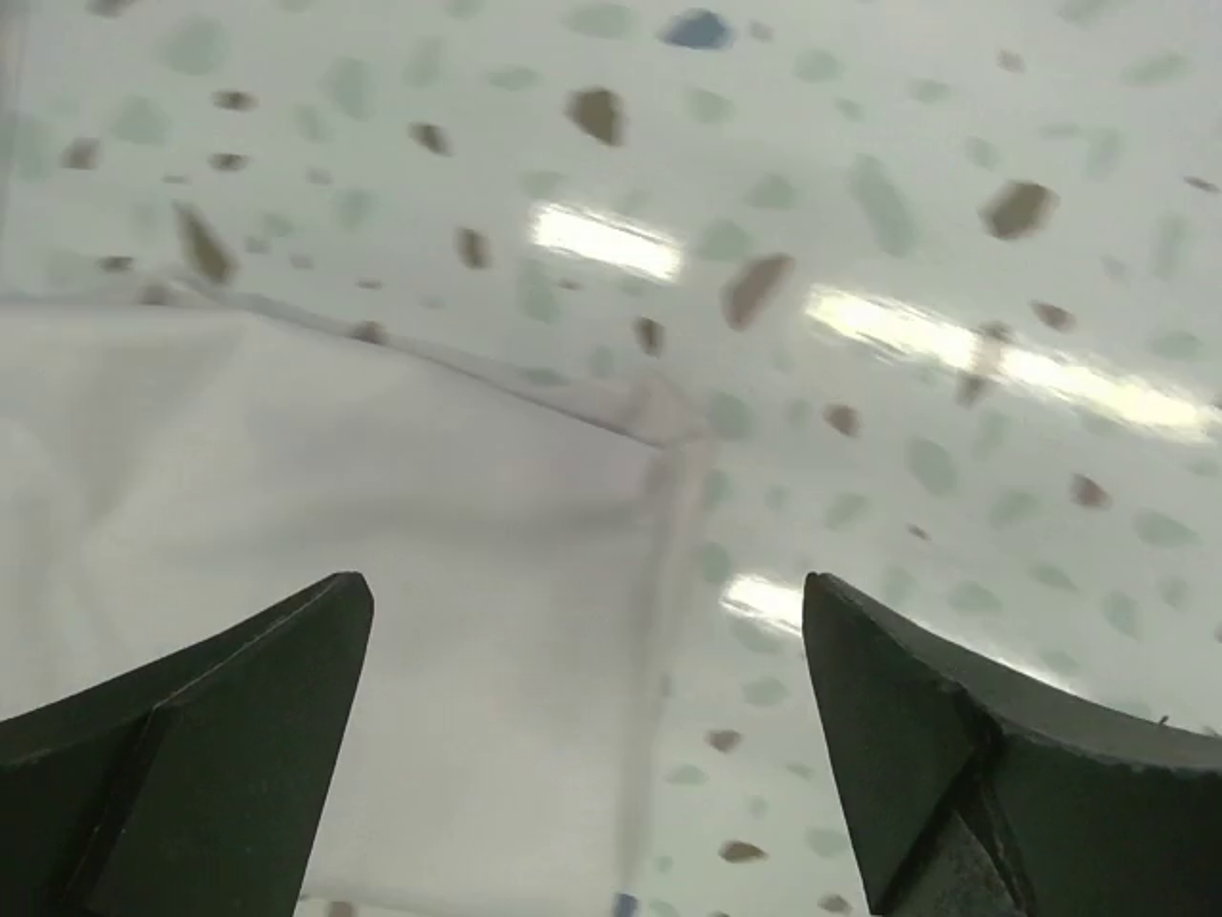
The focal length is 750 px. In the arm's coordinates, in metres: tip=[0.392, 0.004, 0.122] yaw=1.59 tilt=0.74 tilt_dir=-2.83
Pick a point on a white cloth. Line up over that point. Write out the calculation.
White cloth: pixel (205, 459)
Going straight down, the gripper lands at: (676, 493)
Error right in the image ≈ -0.183 m
Error up in the image ≈ 0.006 m
Image right, in the arm's axes = (cos(yaw), sin(yaw)) = (cos(1.59), sin(1.59)) = (-0.019, 1.000)
Image up, in the arm's axes = (-sin(yaw), cos(yaw)) = (-1.000, -0.019)
Move = error right · image right + error up · image up = -0.183 · (-0.019, 1.000) + 0.006 · (-1.000, -0.019) = (-0.003, -0.183) m
Goal = tip + move = (0.392, 0.004) + (-0.003, -0.183) = (0.389, -0.179) m
Distance to move = √((-0.003)² + (-0.183)²) = 0.183 m
Lined up to begin with (within 0.02 m)? 0.183 ≥ 0.02, so no
